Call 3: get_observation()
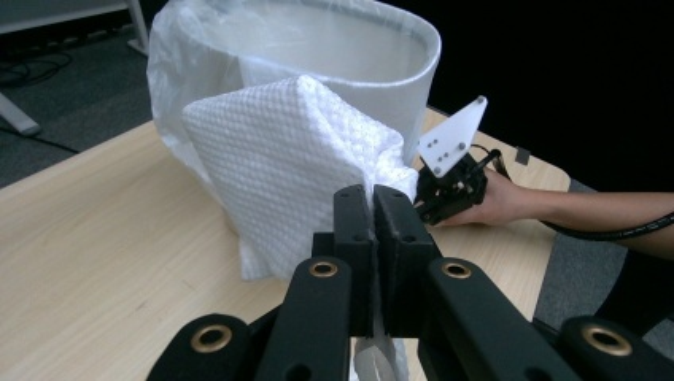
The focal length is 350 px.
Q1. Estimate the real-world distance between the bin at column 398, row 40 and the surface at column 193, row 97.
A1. 20.9 centimeters

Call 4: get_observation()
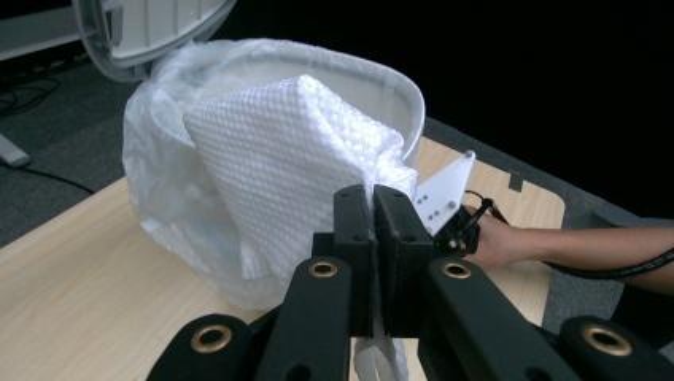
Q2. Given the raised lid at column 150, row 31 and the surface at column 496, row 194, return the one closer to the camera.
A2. The raised lid at column 150, row 31

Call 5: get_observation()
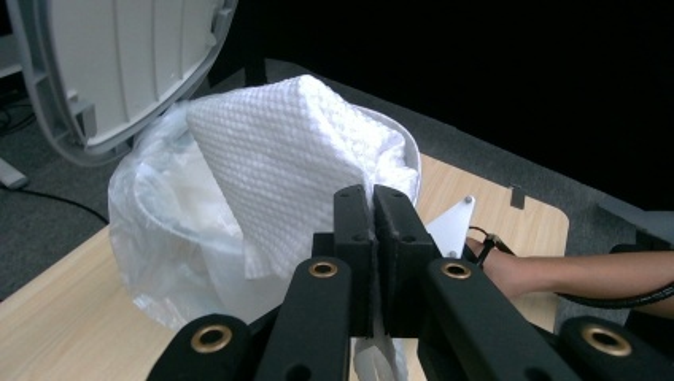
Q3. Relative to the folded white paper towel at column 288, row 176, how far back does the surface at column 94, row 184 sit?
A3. 133.0 centimeters

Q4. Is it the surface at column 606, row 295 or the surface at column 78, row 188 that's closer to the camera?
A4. The surface at column 606, row 295

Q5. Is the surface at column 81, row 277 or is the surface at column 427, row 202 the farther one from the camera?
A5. The surface at column 427, row 202

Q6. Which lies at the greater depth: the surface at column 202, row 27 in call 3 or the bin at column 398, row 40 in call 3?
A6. The bin at column 398, row 40 in call 3

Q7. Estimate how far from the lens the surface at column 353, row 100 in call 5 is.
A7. 179.3 centimeters

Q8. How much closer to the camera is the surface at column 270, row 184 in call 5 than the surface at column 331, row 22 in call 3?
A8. 22.2 centimeters

